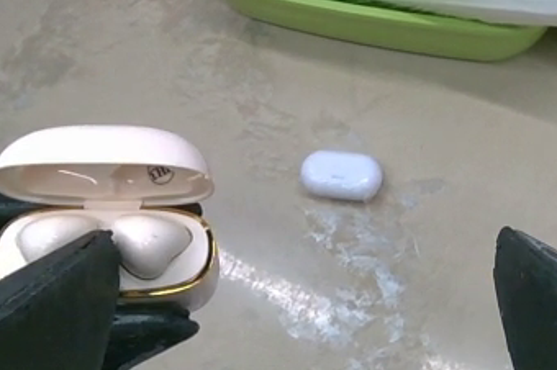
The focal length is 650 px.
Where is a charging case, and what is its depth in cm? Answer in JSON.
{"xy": [104, 174], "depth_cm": 15.2}
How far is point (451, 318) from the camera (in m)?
0.478
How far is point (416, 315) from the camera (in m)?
0.484
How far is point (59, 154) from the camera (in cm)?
14.8
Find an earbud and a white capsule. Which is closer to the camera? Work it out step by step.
Earbud: pixel (151, 243), depth ≈ 15.0 cm
White capsule: pixel (333, 174), depth ≈ 52.1 cm
Depths: 15.0 < 52.1
Closer to the camera: earbud
